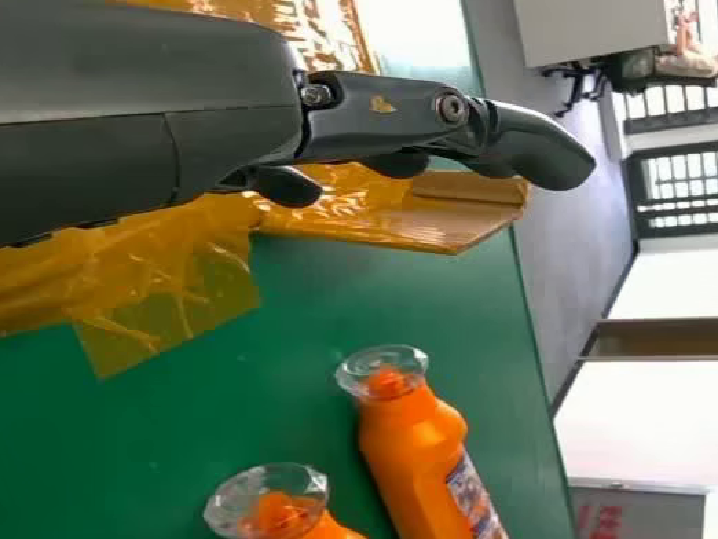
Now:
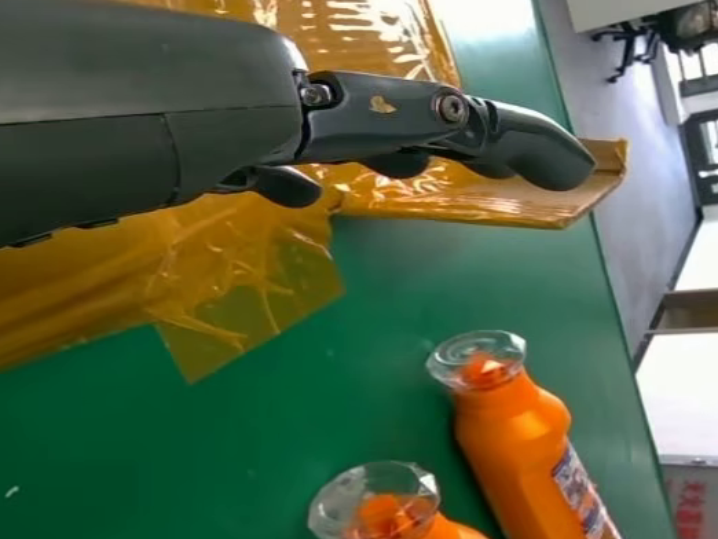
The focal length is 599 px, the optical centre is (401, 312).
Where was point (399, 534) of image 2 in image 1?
[285, 524]
